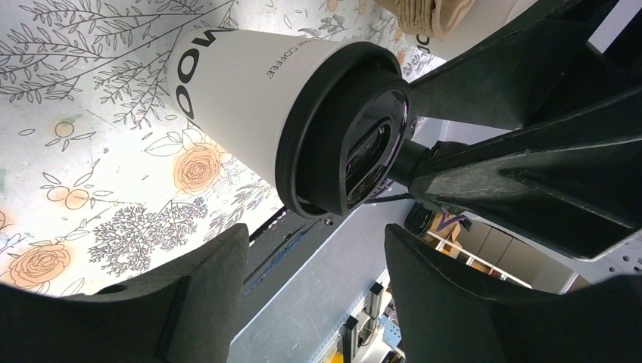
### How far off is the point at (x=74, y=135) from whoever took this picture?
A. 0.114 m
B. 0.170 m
B.

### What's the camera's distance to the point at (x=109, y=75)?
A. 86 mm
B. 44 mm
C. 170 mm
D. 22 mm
C.

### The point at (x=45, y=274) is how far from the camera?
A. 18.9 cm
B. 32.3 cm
A.

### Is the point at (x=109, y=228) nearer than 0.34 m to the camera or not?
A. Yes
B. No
A.

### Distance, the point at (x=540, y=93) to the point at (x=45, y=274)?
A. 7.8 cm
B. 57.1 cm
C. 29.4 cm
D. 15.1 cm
C.

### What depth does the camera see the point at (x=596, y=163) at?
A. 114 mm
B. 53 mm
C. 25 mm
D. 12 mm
A.

